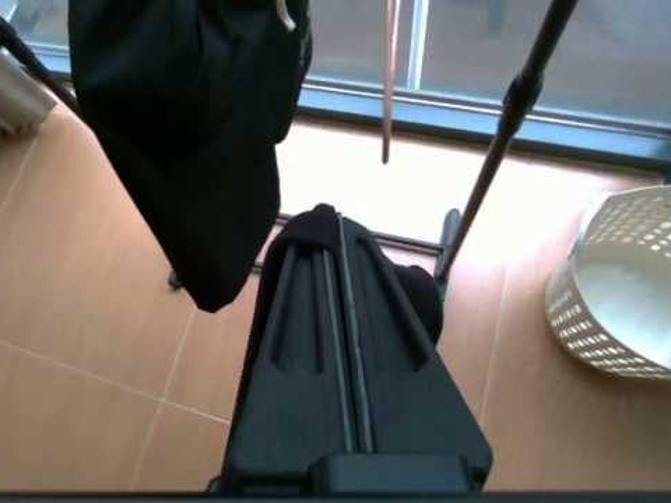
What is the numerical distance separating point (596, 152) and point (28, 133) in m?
1.867

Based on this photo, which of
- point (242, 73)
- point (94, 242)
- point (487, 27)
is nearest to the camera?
point (242, 73)

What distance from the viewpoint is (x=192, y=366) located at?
1256mm

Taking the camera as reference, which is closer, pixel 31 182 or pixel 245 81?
pixel 245 81

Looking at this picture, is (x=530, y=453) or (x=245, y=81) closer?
(x=245, y=81)

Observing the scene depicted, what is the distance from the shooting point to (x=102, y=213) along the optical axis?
4.704 feet

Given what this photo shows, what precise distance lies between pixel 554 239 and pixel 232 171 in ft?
3.312

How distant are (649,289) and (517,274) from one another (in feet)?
0.974

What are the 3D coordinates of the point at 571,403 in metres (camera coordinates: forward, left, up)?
(1.161, -0.583, -0.378)

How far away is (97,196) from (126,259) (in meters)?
0.266

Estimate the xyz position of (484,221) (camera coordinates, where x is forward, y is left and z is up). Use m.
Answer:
(1.308, -0.418, 0.084)

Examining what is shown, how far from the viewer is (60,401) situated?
1.263 metres

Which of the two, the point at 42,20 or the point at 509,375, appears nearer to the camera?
the point at 509,375

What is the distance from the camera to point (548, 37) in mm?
418

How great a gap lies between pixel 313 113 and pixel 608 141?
83.7 centimetres

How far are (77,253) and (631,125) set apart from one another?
1.672 metres

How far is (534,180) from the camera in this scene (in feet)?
4.321

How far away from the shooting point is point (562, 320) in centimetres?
106.3

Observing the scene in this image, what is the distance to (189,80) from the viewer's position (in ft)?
1.340

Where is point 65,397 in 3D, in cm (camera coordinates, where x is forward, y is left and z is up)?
(126.5, 80.3, -43.6)

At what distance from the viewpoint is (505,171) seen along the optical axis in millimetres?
1338

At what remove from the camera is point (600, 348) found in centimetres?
96.9

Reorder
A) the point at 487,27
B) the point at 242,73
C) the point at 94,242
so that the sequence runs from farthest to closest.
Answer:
the point at 94,242, the point at 487,27, the point at 242,73
